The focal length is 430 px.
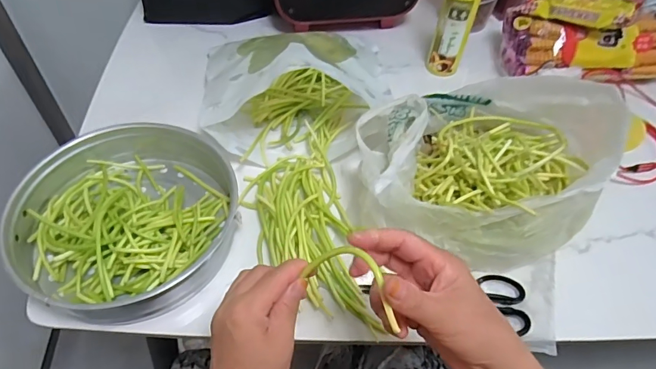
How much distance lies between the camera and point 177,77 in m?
0.774

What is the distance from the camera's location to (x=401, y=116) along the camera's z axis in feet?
1.700

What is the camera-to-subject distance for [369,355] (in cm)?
66.8

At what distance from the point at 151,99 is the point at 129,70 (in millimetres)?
77

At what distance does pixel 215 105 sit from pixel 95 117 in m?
0.238

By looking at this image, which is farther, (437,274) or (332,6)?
(332,6)

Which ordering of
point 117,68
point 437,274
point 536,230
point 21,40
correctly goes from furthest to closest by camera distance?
point 21,40 > point 117,68 > point 536,230 > point 437,274

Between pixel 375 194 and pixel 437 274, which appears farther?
pixel 375 194

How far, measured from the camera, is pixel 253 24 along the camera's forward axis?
85.6 centimetres

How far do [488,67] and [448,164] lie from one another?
1.147 ft

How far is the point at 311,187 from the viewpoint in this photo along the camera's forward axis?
1.834ft

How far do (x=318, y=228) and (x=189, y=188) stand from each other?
19.8 centimetres

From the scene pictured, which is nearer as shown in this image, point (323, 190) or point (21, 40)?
point (323, 190)

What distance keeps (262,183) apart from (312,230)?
100 mm

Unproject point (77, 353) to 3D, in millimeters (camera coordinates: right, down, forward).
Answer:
(-680, 457, 1079)

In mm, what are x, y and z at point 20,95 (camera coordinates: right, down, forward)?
(-773, -224, 1034)

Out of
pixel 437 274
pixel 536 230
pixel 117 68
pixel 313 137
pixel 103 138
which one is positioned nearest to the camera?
pixel 437 274

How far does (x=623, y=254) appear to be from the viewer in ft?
1.802

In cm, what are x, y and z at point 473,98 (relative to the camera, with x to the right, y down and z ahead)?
(18.2, -10.7, 57.5)

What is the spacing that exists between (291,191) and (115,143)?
252 mm

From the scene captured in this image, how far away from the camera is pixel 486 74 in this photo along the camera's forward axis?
79.6cm

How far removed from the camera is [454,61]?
738 mm

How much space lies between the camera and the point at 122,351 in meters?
1.092
